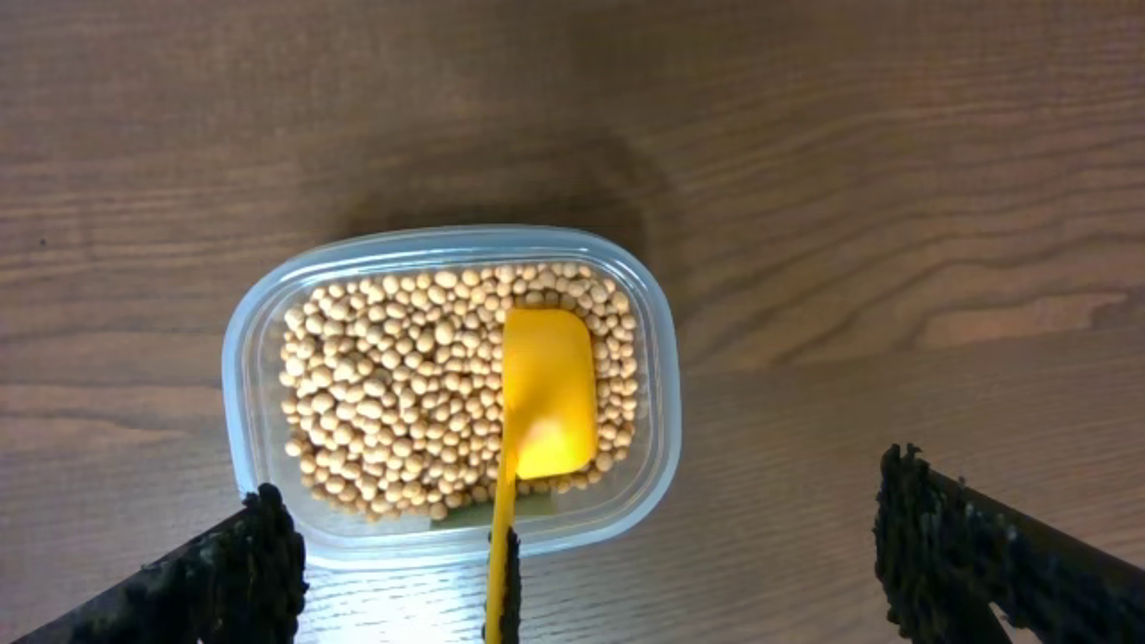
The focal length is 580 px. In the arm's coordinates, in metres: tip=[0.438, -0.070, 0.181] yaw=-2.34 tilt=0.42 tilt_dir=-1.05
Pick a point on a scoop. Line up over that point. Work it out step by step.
Scoop: pixel (546, 364)
Where the gripper would land: (528, 409)
Gap right in the picture ≈ 0.006 m
Gap up in the picture ≈ 0.015 m
Picture right, in the arm's axes = (cos(yaw), sin(yaw)) = (cos(-2.34), sin(-2.34)) = (-0.696, -0.718)
Picture up, in the arm's axes = (-sin(yaw), cos(yaw)) = (0.718, -0.696)
Move = gap right × picture right + gap up × picture up = 0.006 × (-0.696, -0.718) + 0.015 × (0.718, -0.696) = (0.007, -0.015) m
New position = tip + move = (0.438, -0.070) + (0.007, -0.015) = (0.445, -0.085) m
Distance to move = √(0.007² + (-0.015)²) = 0.017 m
Lined up before the move (within 0.02 m)? 0.017 < 0.02, so yes
